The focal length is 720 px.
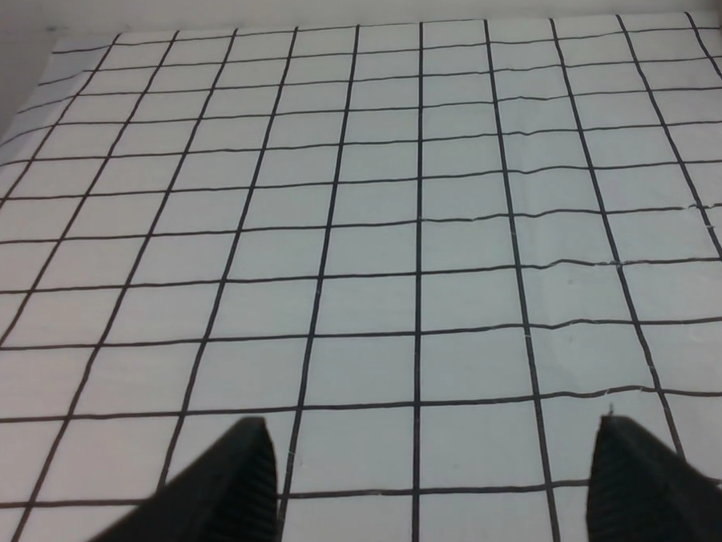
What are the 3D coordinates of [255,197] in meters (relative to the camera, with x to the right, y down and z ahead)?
(-0.059, -0.041, 0.411)

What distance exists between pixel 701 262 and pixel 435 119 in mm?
191

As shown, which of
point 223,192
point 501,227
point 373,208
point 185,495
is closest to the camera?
point 185,495

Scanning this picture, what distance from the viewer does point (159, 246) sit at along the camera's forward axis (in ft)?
1.273

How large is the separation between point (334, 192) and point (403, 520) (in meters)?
0.205

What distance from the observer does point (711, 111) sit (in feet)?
1.392

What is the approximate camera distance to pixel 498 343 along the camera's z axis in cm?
30.8

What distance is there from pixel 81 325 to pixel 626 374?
245mm

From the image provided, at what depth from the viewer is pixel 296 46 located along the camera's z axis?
551 millimetres

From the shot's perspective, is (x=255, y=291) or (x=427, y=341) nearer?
(x=427, y=341)

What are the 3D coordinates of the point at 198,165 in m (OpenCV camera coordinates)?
(-0.096, -0.063, 0.443)

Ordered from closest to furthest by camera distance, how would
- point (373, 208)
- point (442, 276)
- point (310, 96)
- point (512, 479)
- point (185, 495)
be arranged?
point (185, 495), point (512, 479), point (442, 276), point (373, 208), point (310, 96)

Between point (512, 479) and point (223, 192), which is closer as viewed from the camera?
point (512, 479)

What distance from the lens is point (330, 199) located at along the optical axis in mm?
402

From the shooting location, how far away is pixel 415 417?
284mm

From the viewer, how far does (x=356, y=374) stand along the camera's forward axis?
0.305 m

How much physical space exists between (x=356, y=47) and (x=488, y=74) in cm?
10.8

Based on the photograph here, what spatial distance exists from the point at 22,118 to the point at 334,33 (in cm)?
22.7

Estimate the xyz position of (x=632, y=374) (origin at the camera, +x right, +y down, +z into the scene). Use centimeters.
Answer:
(11.0, 4.2, 28.6)

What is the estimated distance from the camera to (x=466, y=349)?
12.13 inches

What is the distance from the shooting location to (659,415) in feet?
0.886

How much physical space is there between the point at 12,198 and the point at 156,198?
8.7 centimetres

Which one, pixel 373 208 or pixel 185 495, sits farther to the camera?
pixel 373 208
